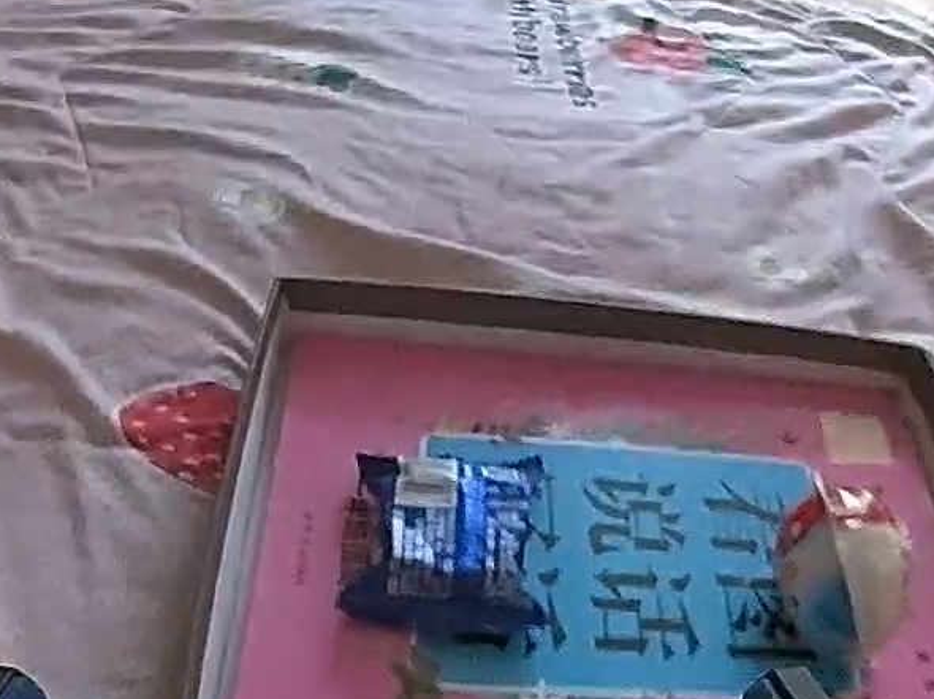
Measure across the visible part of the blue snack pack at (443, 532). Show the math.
Physical size ≈ 6.4 cm
Edges: (441, 638), (445, 459)
Size in pixels = √((445 - 441)² + (638 - 459)²) = 179 px
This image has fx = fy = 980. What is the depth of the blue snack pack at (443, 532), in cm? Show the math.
Depth = focal length × physical size / size in pixels = 980 × 6.4 / 179 = 35.0 cm
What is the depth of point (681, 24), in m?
0.705
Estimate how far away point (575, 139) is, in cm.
55.2
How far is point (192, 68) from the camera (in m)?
0.582
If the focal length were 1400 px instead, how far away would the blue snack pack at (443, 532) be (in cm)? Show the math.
Depth = focal length × physical size / size in pixels = 1400 × 6.4 / 179 = 50.1 cm
